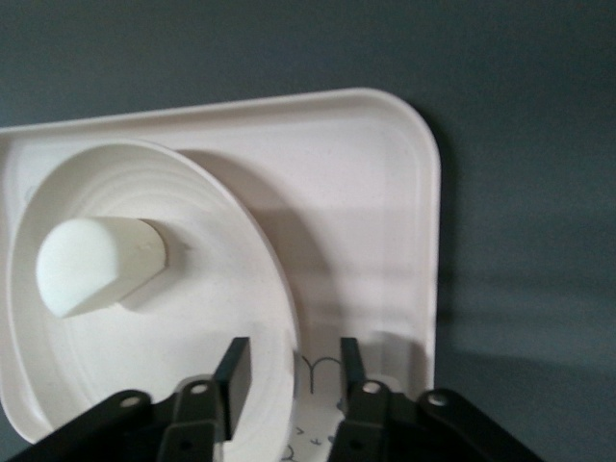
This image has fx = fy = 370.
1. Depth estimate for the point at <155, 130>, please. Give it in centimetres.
20.0
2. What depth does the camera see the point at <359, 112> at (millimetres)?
155
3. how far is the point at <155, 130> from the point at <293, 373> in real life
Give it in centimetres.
14.5
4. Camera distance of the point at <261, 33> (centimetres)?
17.2
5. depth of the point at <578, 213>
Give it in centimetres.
13.3
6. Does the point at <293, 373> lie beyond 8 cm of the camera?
Yep
